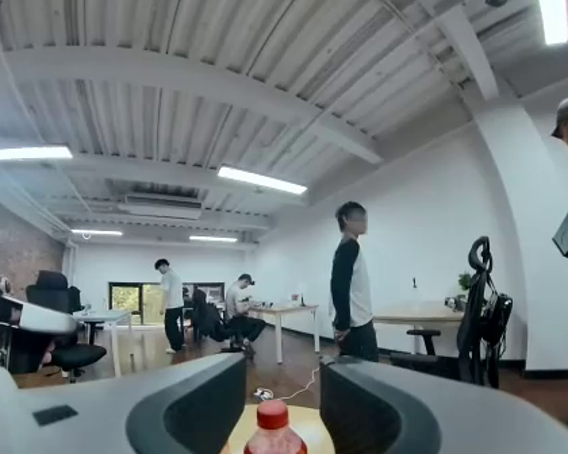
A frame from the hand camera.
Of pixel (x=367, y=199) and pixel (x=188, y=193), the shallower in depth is pixel (x=367, y=199).
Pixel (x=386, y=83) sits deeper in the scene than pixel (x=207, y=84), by 0.8 ft.
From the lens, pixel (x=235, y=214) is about 15.5 ft away.
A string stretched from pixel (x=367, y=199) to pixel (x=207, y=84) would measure 7.7 ft.
